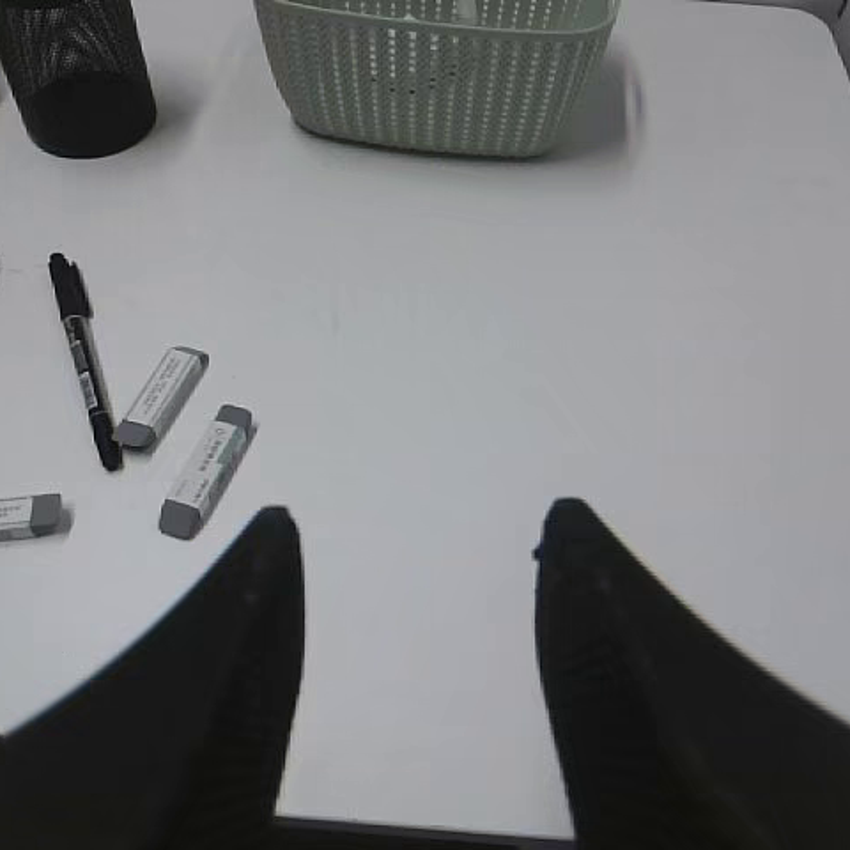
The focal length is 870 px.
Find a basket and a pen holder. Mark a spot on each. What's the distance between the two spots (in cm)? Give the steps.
Basket: at (441, 61), depth ≈ 45.1 cm
Pen holder: at (68, 73), depth ≈ 46.3 cm
Offset across the image ≈ 19.7 cm
Depth offset = 46.3 − 45.1 = 1.2 cm
Straight-line distance = √(offset across the image² + depth offset²) = √(19.7² + 1.2²) = 19.7 cm
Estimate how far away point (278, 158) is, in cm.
50.3
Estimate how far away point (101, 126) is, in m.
0.486
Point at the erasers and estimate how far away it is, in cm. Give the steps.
Position in the image: (206, 470)
Opposite edges: (172, 536), (243, 408)
Size in pixels = √((243 − 172)² + (536 − 408)²) = 146 px
Actual size ≈ 6.3 cm
Distance = focal length × actual size ÷ size in pixels = 870 × 6.3 ÷ 146 = 37.5 cm
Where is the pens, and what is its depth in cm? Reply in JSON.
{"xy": [85, 365], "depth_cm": 39.8}
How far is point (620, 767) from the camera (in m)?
0.083
